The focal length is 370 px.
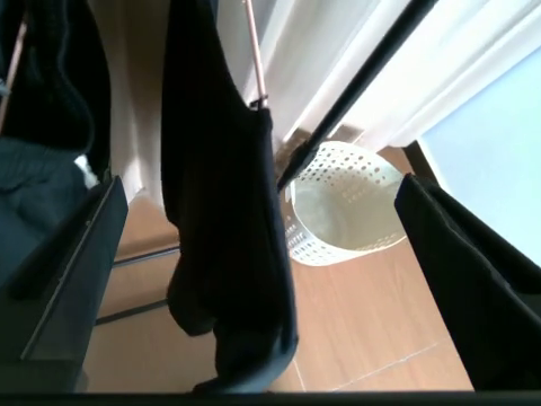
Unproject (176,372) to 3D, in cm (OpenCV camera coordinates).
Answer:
(-28.9, 52.0, 109.4)

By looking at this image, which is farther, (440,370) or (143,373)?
(440,370)

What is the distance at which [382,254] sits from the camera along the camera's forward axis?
4.901 feet

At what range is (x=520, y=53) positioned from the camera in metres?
1.18

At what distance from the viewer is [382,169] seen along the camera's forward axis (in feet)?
4.23

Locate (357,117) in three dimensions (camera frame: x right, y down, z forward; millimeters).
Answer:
(285, -282, 1241)

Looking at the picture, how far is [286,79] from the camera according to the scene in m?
0.85

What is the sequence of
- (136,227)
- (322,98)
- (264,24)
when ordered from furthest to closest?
(136,227) → (322,98) → (264,24)

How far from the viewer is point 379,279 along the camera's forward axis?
1.45m

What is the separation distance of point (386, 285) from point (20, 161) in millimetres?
1395

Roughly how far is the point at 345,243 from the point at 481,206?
53.9 centimetres

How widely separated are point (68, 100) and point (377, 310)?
1324 millimetres

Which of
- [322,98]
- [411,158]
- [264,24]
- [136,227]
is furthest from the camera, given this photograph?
[411,158]

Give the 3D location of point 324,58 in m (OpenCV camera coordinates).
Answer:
(0.109, -0.302, 0.775)

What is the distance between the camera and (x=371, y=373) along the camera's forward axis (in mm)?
1286

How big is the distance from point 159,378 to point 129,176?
0.62 meters

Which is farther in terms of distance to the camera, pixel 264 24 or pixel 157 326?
pixel 157 326

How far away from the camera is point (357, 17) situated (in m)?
0.68

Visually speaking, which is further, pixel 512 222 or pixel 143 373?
pixel 512 222

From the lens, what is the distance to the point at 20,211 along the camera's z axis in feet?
0.81

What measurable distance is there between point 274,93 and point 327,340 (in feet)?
2.81

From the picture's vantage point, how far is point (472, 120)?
1.43 metres

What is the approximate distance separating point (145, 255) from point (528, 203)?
1.29 meters
